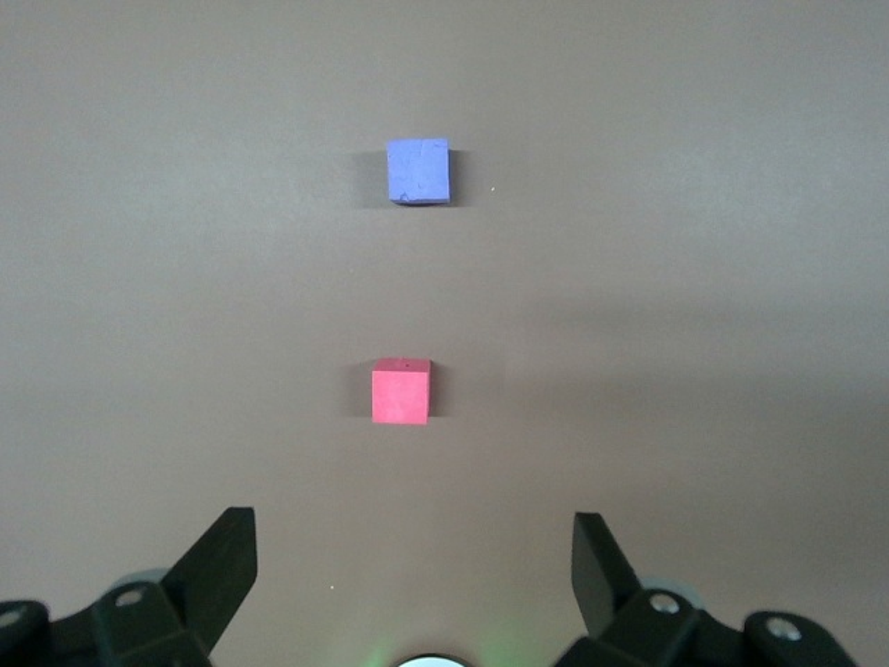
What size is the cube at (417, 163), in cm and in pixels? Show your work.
Actual size ≈ 6.3 cm
Edges: (417, 139), (419, 202)
Size in pixels = √((419 − 417)² + (202 − 139)²) = 63 px
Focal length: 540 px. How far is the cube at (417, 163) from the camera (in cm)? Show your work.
Distance = focal length × actual size ÷ size in pixels = 540 × 6.3 ÷ 63 = 54.0 cm
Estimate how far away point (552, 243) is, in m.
0.609
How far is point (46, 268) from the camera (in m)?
0.614
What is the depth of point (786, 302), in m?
0.620
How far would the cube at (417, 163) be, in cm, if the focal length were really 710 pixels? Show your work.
Distance = focal length × actual size ÷ size in pixels = 710 × 6.3 ÷ 63 = 71.0 cm
